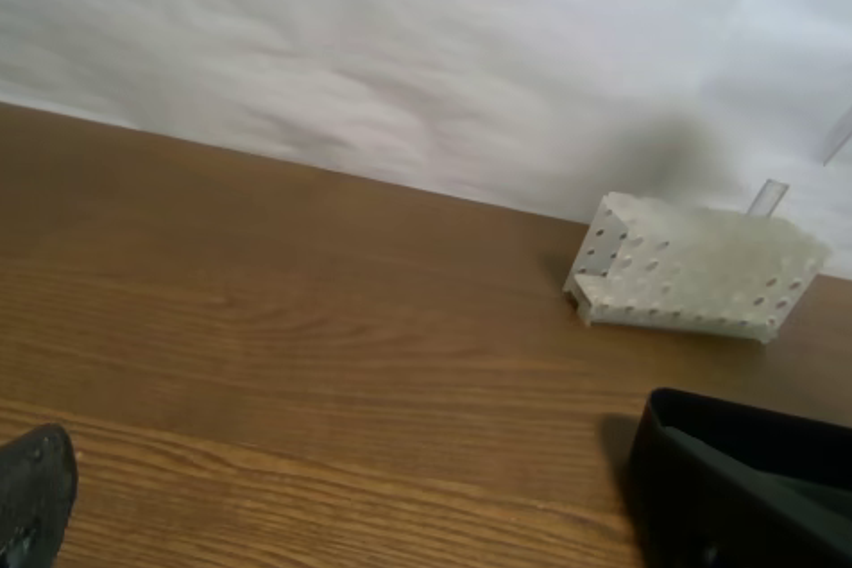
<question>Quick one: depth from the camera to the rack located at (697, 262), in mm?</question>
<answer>I'd estimate 447 mm.</answer>
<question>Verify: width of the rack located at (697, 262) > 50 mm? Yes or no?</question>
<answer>yes</answer>
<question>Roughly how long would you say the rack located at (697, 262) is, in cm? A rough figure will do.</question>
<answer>I make the rack located at (697, 262) about 18 cm.</answer>
